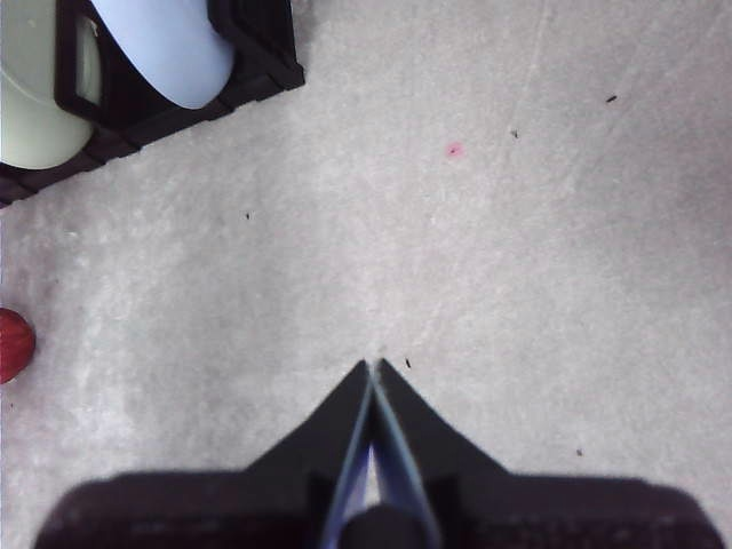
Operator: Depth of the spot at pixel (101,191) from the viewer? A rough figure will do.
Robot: Maybe 0.46 meters.
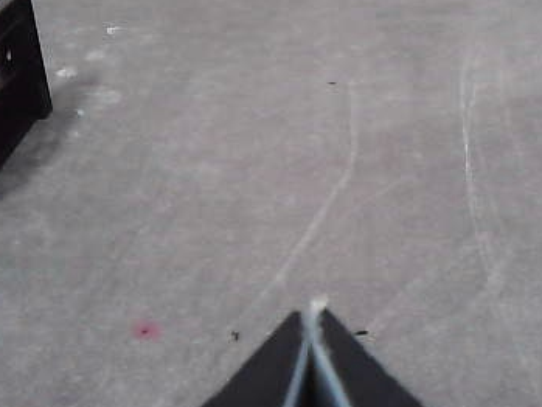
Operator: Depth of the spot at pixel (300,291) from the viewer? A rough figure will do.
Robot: Maybe 0.31 meters.
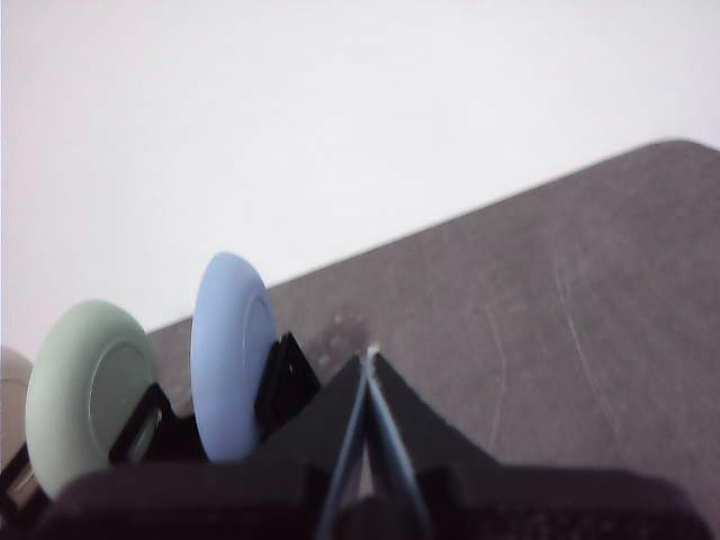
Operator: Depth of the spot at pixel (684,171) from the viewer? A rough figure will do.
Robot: Maybe 0.65 meters.
